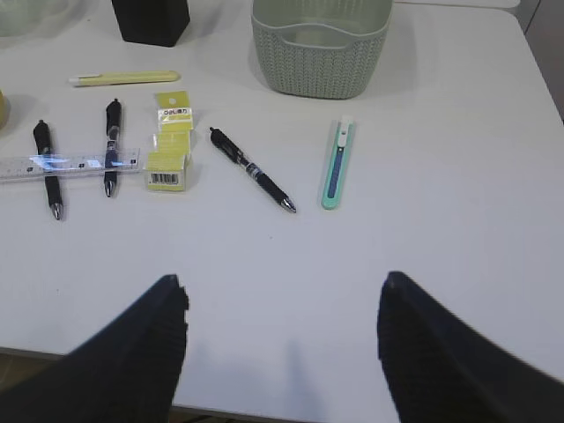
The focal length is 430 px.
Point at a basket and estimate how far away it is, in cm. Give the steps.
Location: (322, 45)
Endpoints: (256, 49), (382, 49)
Size in pixels = 382 - 256 = 126 px
True size ≈ 13.7 cm
Depth = focal length × true size / size in pixels = 430 × 13.7 / 126 = 46.8 cm
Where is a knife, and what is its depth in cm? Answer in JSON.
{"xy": [335, 162], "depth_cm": 44.4}
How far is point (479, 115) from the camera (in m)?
0.497
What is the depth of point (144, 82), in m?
0.540
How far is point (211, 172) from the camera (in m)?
0.446
